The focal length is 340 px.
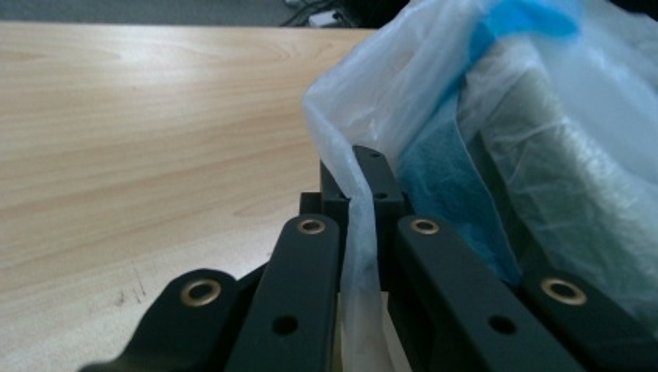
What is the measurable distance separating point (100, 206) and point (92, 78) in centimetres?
11.5

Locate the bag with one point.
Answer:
[543,117]

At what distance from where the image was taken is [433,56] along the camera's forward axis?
0.403 feet

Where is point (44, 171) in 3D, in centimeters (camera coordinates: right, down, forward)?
(-17.6, -0.9, 20.7)

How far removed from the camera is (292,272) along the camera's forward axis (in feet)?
0.206

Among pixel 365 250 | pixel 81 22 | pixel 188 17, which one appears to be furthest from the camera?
pixel 188 17

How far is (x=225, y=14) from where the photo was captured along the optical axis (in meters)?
1.406

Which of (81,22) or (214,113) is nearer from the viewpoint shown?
(214,113)

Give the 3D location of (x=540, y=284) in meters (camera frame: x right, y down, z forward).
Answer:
(0.039, 0.018, 0.061)

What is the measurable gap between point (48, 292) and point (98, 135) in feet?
0.359

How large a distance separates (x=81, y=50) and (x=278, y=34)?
0.644 feet

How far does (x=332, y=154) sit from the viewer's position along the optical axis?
4.05 inches

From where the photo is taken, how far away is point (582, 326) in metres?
0.052

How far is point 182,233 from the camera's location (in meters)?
0.220

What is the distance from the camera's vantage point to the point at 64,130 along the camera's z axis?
8.92 inches

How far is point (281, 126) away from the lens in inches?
12.15

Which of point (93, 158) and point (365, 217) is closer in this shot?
point (365, 217)

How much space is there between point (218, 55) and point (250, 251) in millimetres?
206
